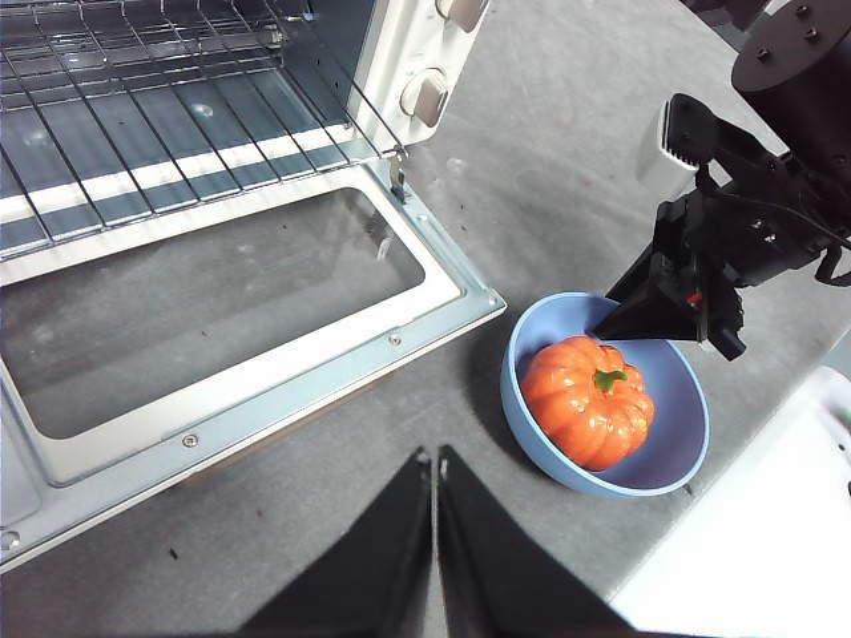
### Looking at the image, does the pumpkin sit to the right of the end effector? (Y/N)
Y.

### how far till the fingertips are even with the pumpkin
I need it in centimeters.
The forward offset of the pumpkin from the gripper's fingertips along the gripper's pointing direction is 21.0cm.

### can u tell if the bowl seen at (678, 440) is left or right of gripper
With respect to the fingers, the bowl is located on the right.

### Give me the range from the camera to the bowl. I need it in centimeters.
The camera depth at the bowl is 38.5cm.

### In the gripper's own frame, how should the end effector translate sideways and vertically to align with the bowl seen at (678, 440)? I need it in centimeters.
To center the bowl seen at (678, 440) on the tool axis, the gripper moves 15.3cm right and 13.6cm down.

